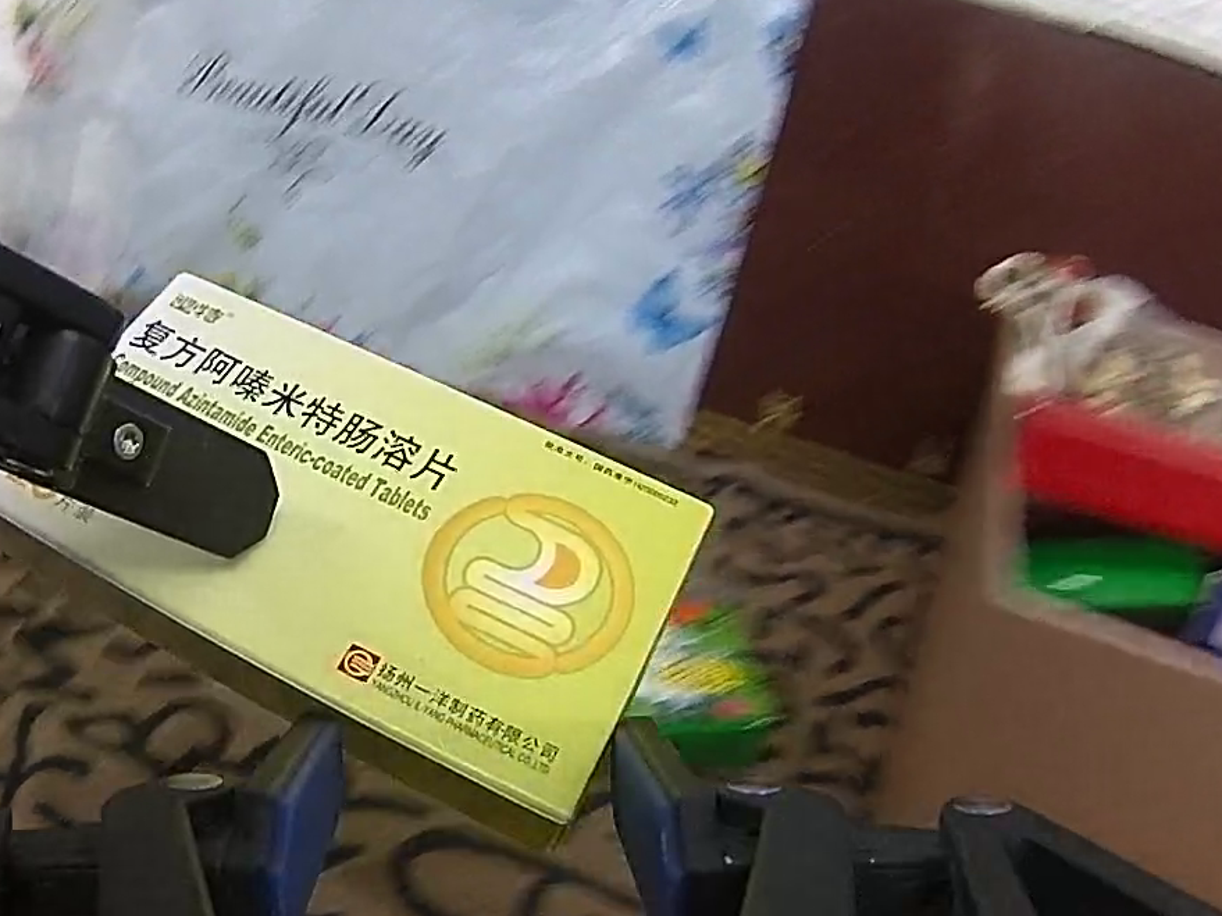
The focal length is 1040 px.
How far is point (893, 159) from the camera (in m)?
0.401
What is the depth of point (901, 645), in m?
0.339
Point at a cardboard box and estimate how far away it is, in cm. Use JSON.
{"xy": [1201, 779], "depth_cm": 15.5}
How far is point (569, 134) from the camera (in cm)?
45.3
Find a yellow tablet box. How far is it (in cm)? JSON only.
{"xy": [460, 578], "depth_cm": 14.5}
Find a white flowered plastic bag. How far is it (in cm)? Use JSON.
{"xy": [476, 139], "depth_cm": 47.3}
